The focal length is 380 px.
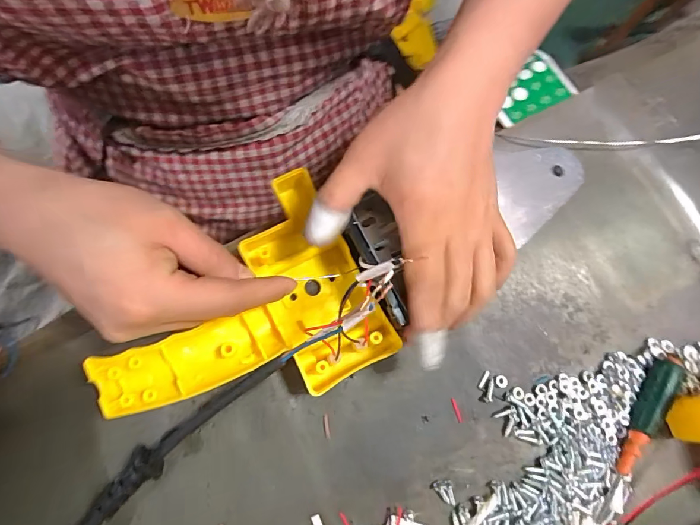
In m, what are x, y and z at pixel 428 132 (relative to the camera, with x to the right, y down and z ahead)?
(0.038, -0.064, 0.188)

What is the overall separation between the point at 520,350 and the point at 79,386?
0.914ft

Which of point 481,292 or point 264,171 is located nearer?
point 481,292

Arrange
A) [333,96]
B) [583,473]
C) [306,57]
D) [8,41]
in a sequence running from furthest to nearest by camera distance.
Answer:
[333,96] → [306,57] → [583,473] → [8,41]

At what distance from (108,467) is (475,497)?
0.712 ft

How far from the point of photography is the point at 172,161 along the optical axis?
0.303 m

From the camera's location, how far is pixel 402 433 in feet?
0.765

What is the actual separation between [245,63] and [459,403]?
0.835 feet

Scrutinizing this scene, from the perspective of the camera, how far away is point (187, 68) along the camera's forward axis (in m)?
0.243

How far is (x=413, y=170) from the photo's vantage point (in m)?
0.186

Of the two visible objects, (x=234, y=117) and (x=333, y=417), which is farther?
(x=234, y=117)

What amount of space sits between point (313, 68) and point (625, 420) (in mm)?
302

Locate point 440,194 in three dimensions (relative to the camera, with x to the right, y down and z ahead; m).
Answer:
(0.045, -0.034, 0.190)

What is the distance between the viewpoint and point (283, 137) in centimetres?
30.2

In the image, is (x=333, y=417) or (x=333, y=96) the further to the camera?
(x=333, y=96)

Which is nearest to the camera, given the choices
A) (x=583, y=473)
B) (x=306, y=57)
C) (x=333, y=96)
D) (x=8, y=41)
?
(x=8, y=41)

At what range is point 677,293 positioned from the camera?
255 mm

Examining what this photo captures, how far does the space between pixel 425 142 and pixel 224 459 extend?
210 mm

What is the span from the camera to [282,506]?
0.221 meters

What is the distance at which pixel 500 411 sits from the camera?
0.235 m

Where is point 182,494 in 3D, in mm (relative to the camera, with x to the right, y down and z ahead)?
(-97, 134, 223)

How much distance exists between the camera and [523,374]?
241 millimetres

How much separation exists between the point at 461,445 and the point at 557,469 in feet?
0.183
